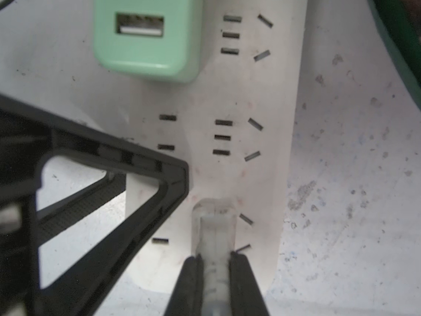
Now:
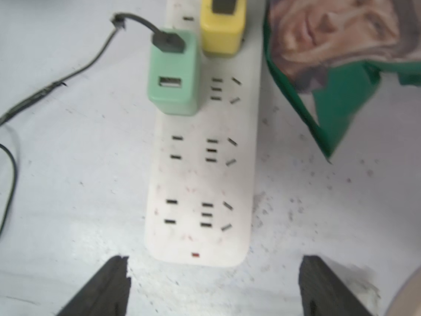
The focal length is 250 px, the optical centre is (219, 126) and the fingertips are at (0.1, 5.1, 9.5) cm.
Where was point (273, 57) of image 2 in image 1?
out of view
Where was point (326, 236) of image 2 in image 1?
[396, 236]
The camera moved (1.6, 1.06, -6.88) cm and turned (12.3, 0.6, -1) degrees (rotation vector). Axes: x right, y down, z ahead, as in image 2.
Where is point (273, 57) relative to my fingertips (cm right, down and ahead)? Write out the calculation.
In image 1: out of view, so can't triangulate
Depth by eye ~ 15.2 cm
Right of the camera ~ 3.3 cm
Down from the camera ~ -3.9 cm
Offset = (right, down, depth) - fingertips = (3.3, -3.9, 15.2) - (0.1, 5.1, 9.5) = (3.2, -9.0, 5.7) cm
Would closing now pinch that exact spot? no
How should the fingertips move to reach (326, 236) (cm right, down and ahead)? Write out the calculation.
In image 1: (396, 236)
Lens distortion: small
Corrected for the turn = (396, 236) rotated by (-12.3, -0.6, 1) degrees = (413, 310)
Shift in x = 413 - 326 = 87 px
Pixels from centre = 413 - 219 = 194 px
Depth = (focal length * move right - pixels from centre * move ahead) / shift = (250 * 1.6 - 194 * (-6.88)) / 87 = (400 - (-1334.72)) / 87 = 1734.72 / 87 = 19.9 cm
Right of the camera ~ 8.5 cm
Down from the camera ~ 8.2 cm
Offset = (right, down, depth) - fingertips = (8.5, 8.2, 19.9) - (0.1, 5.1, 9.5) = (8.4, 3.1, 10.4) cm
Would closing now pinch that exact spot? no
